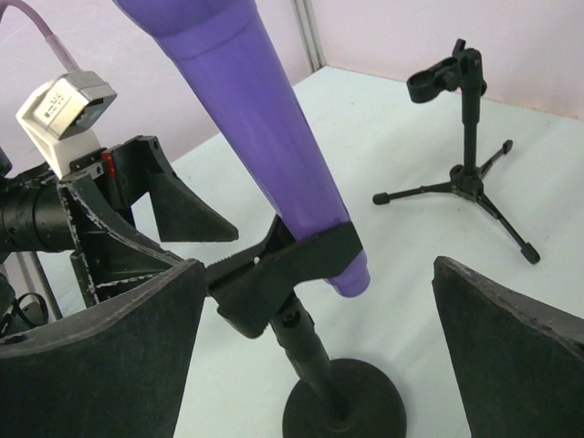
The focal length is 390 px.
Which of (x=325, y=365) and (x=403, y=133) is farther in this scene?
(x=403, y=133)

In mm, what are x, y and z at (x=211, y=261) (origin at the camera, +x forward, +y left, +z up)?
(552, 110, -59)

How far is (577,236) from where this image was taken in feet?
1.329

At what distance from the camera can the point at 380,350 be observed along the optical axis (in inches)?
15.09

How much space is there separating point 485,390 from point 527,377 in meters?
0.024

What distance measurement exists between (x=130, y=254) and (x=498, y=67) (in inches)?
24.62

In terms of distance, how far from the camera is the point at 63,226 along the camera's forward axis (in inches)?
11.87

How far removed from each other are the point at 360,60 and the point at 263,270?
2.540 ft

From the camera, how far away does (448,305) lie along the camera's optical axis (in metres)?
0.130

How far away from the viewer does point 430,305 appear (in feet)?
1.317

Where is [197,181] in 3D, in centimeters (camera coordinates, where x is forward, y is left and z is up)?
(71.4, 16.7, 6.7)

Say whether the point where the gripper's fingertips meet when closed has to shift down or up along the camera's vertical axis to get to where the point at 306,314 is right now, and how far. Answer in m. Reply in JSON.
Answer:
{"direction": "down", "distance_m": 0.039}

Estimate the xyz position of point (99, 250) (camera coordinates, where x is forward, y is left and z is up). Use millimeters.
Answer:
(272, 128, -21)

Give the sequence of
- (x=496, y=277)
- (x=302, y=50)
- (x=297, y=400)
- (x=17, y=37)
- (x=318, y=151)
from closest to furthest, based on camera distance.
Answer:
(x=318, y=151)
(x=297, y=400)
(x=496, y=277)
(x=17, y=37)
(x=302, y=50)

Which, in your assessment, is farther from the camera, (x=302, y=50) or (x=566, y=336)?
(x=302, y=50)

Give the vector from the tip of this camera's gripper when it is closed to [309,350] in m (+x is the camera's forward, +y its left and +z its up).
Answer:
(0.097, -0.001, -0.065)

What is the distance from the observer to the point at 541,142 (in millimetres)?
526

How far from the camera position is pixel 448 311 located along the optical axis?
13.0cm

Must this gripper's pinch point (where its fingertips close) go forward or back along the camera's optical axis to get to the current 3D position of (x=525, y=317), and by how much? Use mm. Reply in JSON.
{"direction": "back", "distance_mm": 65}

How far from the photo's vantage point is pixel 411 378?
1.164 ft

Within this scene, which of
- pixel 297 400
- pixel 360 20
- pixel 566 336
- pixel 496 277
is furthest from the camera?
pixel 360 20

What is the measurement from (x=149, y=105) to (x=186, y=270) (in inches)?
28.92

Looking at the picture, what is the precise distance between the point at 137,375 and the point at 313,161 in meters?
0.105

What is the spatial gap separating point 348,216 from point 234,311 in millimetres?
72

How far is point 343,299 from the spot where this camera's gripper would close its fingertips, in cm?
30.3

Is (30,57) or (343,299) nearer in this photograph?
(343,299)

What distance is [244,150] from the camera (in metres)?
0.156
